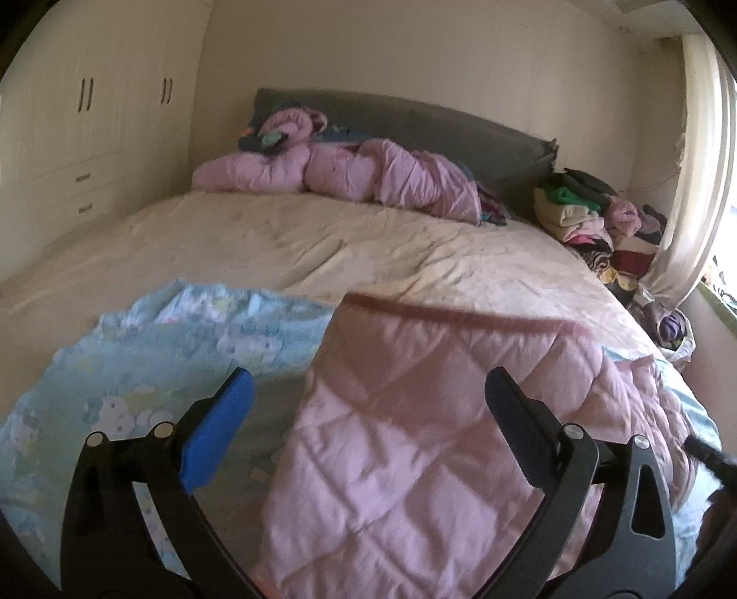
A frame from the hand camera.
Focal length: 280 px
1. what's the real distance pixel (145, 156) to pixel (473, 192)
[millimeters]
About 2219 millimetres.
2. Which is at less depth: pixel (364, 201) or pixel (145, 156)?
Pixel (364, 201).
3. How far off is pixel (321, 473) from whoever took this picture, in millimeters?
About 156 millimetres.
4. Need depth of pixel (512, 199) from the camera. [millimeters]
About 1653 millimetres.
